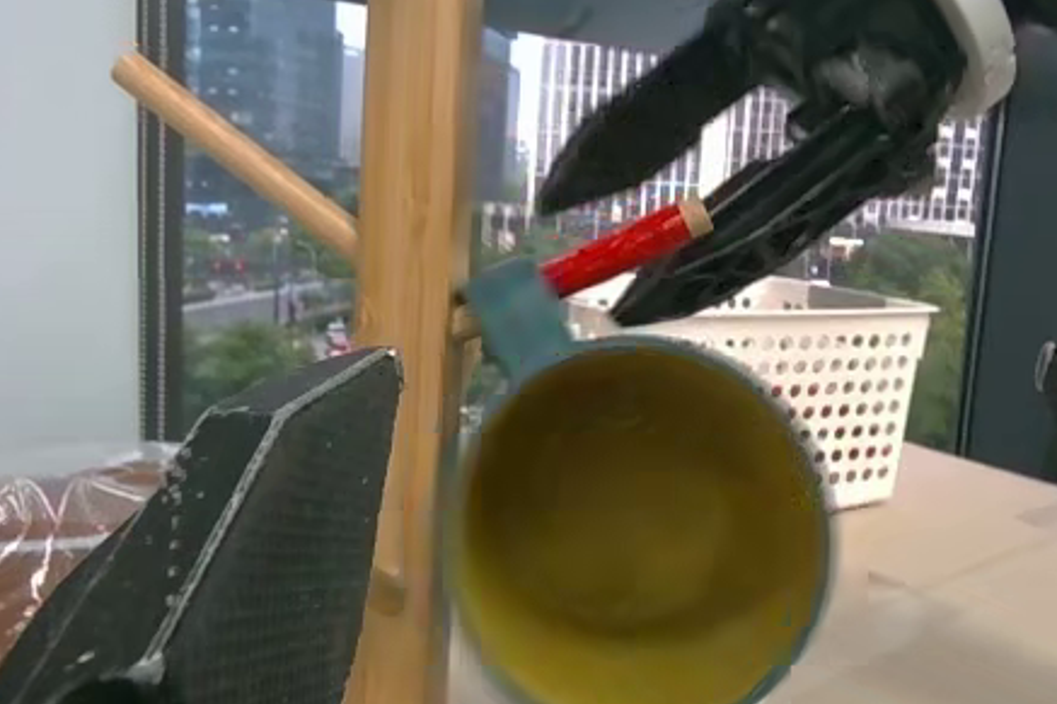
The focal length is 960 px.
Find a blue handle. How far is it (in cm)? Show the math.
Pixel: (516, 306)
Edges: (482, 339), (552, 295)
Apparent size = sqrt((552 - 482)**2 + (339 - 295)**2) = 83 px
Real size ~ 1.9 cm
Distance = focal length * real size / apparent size = 960 * 1.9 / 83 = 22.0 cm
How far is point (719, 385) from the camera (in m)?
0.207
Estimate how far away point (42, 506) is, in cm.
33.5
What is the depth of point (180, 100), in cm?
21.9
